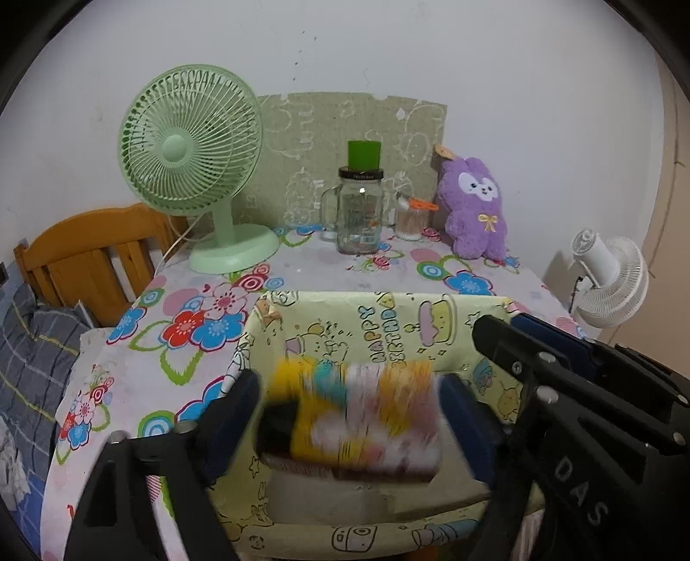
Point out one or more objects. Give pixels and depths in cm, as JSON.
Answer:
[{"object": "yellow fabric bin", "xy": [388, 319], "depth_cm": 18.8}]

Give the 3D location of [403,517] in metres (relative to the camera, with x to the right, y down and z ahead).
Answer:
(0.037, 0.145, 0.132)

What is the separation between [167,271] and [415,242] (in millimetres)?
466

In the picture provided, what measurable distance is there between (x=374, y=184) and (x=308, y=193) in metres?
0.185

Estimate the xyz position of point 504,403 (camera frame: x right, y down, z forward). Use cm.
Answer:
(12.0, 7.8, 16.8)

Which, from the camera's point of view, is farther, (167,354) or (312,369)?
(167,354)

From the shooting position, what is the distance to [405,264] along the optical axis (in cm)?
41.8

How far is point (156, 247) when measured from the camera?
0.516 m

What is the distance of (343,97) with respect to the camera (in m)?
0.390

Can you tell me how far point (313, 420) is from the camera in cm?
8.8

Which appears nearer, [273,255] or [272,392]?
[272,392]

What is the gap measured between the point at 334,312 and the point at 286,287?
7.63 inches

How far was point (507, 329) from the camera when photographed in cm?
9.6

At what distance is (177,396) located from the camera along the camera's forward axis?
209mm

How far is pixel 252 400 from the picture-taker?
92 millimetres

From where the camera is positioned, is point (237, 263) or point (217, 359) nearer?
point (217, 359)

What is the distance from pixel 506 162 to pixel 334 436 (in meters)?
0.648

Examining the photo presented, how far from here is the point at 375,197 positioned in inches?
15.11
